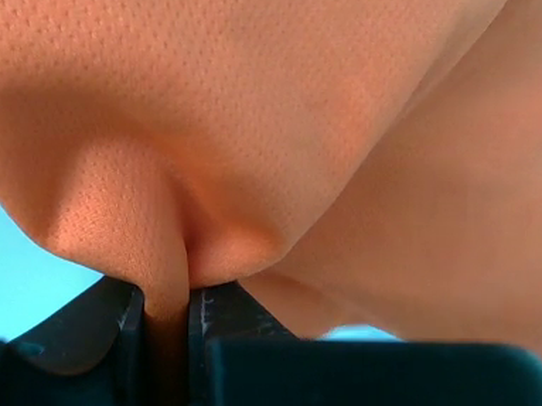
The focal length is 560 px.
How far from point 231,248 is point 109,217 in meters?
0.03

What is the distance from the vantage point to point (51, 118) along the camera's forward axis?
81 mm

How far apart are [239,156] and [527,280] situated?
0.14m

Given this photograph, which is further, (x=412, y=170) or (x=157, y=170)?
(x=412, y=170)

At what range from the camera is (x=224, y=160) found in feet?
0.30

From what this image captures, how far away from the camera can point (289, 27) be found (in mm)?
92

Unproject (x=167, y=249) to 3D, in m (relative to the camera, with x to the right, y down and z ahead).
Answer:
(-0.018, 0.008, 0.095)

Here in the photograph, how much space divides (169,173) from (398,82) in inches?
1.83

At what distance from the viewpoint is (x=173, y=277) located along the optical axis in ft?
0.31

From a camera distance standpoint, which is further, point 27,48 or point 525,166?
point 525,166

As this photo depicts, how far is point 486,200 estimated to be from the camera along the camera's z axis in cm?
17.5

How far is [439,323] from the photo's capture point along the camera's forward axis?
190 millimetres

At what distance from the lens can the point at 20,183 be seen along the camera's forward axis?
3.36 inches

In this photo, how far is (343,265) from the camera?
0.17 meters

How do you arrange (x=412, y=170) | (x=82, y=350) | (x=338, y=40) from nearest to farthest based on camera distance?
(x=82, y=350)
(x=338, y=40)
(x=412, y=170)

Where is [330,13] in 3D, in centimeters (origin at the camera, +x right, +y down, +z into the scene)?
(1.0, -3.2, 9.5)

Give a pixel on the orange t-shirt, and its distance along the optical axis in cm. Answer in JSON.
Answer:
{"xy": [323, 96], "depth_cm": 10.0}

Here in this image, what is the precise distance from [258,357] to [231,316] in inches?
2.22
